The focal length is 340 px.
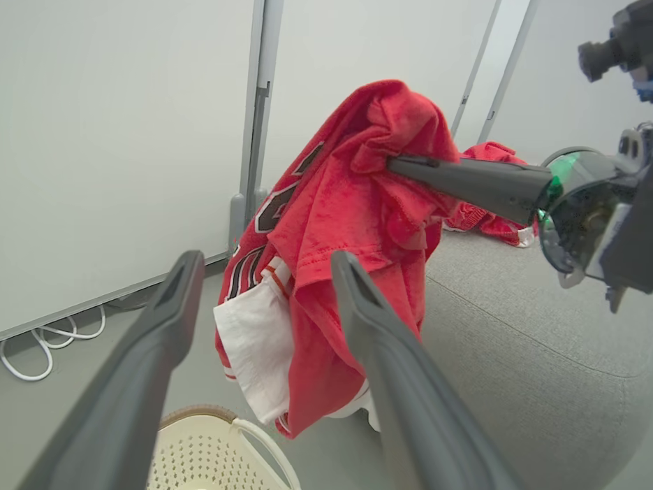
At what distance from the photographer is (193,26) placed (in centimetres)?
56.2

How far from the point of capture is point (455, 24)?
3.854 ft

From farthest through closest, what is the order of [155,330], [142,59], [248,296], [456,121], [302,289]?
[456,121] → [142,59] → [248,296] → [302,289] → [155,330]

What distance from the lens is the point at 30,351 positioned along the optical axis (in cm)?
59.2

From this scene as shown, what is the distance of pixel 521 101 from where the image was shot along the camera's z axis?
1.37 meters

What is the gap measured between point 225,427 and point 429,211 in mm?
390

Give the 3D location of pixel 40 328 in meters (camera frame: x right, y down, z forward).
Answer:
(-0.590, 0.176, 0.631)

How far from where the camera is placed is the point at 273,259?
0.23 m

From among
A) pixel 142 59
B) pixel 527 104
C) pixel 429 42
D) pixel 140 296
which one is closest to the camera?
pixel 142 59

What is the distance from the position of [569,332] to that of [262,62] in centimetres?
69.8

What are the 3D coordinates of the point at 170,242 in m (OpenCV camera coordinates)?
(-0.349, -0.006, 0.728)

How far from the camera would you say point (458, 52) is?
4.173 ft

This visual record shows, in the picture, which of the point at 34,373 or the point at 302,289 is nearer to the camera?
the point at 302,289

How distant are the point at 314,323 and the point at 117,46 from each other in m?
0.55

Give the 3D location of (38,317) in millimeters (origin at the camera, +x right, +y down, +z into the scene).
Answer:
(-539, 138, 569)

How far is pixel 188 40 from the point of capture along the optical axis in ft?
1.86

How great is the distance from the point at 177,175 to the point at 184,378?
404 mm

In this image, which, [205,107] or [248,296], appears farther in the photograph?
[205,107]

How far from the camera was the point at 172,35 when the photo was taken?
0.54 metres

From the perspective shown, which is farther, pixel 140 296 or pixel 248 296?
pixel 140 296

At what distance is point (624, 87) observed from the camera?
3.693ft

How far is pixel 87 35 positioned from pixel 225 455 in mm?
634

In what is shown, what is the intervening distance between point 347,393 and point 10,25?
0.59 metres
